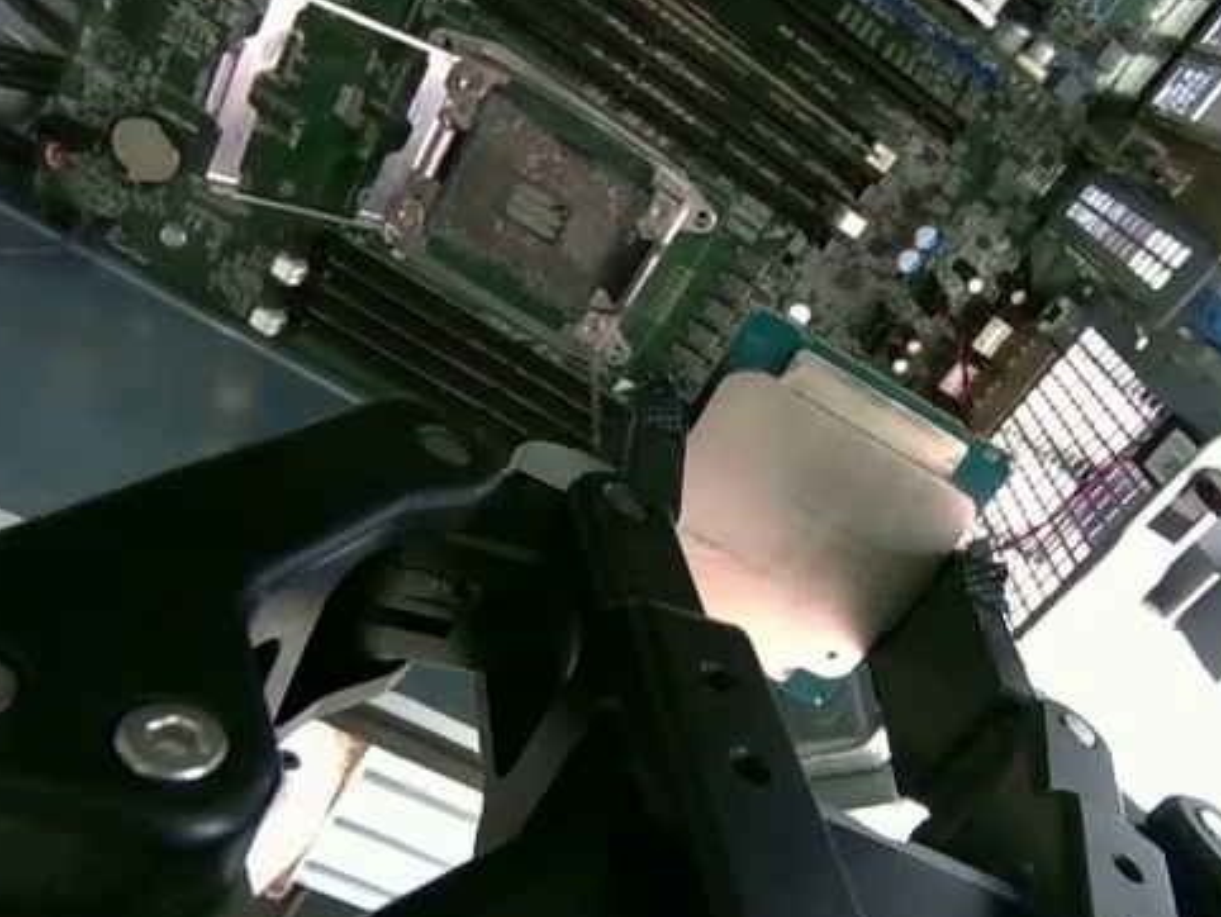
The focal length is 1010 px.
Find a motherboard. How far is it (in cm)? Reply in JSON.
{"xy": [502, 203], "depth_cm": 33.0}
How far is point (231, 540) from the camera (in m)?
0.080
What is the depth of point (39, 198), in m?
0.329
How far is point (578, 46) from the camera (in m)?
0.306
